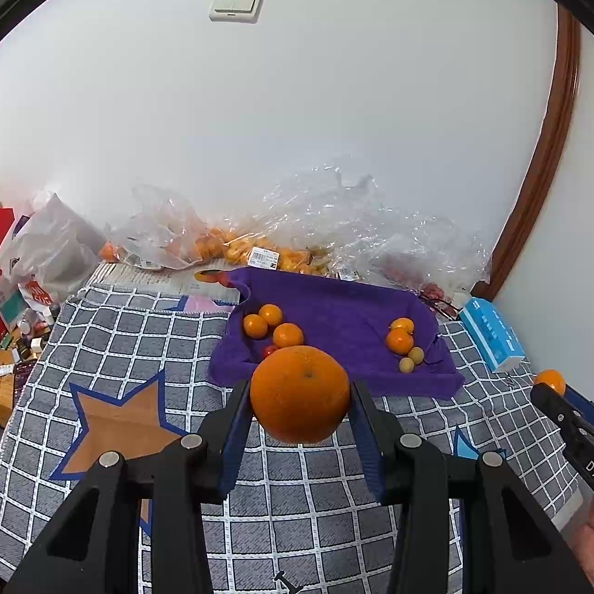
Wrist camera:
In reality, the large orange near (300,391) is 3.9 centimeters wide.
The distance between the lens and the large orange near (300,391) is 10.2 centimeters.
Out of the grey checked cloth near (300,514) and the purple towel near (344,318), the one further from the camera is the purple towel.
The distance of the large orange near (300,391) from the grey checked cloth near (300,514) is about 20.5 centimeters.
